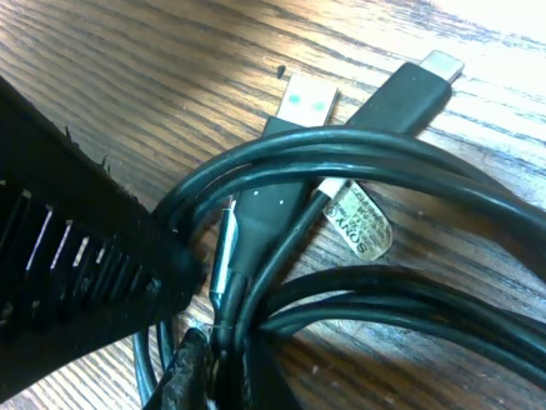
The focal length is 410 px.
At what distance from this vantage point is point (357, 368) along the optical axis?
0.094 metres

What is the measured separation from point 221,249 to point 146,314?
0.023 meters

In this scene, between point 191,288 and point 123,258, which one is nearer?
point 123,258

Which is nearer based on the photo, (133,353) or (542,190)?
(542,190)

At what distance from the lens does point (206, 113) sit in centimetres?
11.5

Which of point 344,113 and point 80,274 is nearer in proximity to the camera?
point 80,274

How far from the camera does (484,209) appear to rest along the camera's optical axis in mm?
76

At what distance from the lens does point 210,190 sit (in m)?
0.098

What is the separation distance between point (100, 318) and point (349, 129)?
0.064m

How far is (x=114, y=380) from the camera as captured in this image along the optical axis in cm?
11.8

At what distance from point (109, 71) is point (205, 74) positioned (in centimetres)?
3.9

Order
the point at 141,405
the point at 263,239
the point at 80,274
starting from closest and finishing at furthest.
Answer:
the point at 80,274, the point at 263,239, the point at 141,405

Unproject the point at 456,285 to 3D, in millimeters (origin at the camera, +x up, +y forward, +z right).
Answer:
(-17, 88, 38)

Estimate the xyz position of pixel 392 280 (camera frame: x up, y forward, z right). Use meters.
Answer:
(-0.016, 0.090, 0.026)

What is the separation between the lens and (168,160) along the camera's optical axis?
118mm

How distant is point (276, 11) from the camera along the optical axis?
110 millimetres

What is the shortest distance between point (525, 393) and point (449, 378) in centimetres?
1.3

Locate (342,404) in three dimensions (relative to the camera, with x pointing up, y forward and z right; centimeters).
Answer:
(-4.6, 9.4, 1.6)

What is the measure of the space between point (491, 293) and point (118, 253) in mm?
75

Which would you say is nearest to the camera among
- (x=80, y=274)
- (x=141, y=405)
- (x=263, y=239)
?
(x=80, y=274)

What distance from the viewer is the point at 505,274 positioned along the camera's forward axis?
85 mm

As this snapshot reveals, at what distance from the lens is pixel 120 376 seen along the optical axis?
0.117 metres

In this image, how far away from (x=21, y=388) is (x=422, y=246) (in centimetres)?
8.4
